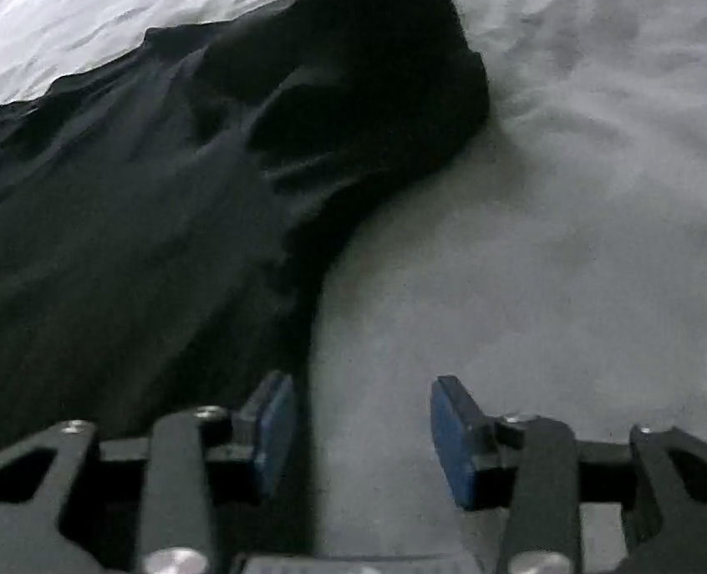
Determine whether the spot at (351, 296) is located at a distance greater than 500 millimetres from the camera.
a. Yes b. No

b.

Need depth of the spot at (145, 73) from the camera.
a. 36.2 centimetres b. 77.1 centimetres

a.

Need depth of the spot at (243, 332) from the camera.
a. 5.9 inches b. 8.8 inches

b.

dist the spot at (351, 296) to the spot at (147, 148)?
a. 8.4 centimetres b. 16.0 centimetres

b.

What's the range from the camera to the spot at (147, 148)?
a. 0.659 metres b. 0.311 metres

b.

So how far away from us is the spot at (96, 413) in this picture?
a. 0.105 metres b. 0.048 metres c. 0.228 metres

c.

